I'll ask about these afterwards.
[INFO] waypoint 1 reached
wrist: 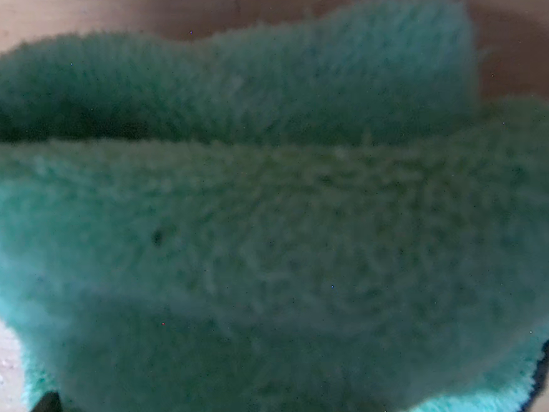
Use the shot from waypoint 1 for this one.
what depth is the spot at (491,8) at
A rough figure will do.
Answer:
Approximately 10 cm.
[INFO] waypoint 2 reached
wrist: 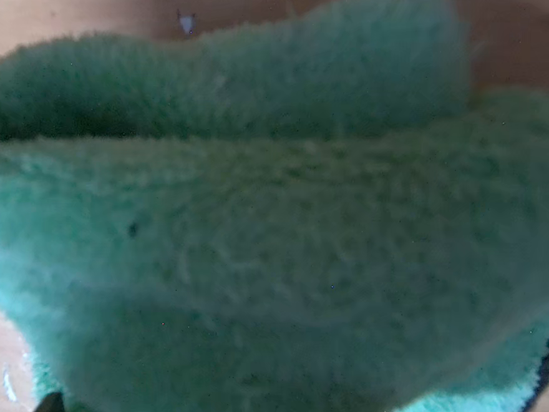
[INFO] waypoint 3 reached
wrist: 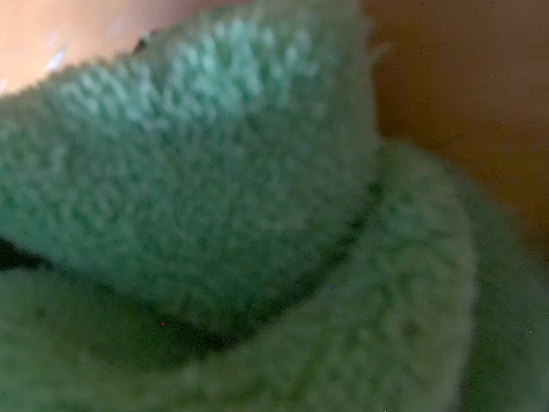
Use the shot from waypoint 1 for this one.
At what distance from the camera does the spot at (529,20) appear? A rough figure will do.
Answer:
Estimated at 10 cm.
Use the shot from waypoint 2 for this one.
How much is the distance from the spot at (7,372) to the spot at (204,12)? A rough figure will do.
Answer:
Just about 14 cm.
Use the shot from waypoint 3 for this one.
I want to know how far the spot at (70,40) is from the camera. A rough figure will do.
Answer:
That's 10 cm.
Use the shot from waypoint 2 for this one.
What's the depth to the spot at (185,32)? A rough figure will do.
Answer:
Its depth is about 10 cm.
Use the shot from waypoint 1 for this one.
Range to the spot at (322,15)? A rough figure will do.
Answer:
About 10 cm from the camera.
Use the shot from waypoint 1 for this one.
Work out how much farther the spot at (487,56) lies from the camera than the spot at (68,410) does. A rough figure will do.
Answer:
It's 2 cm deeper.
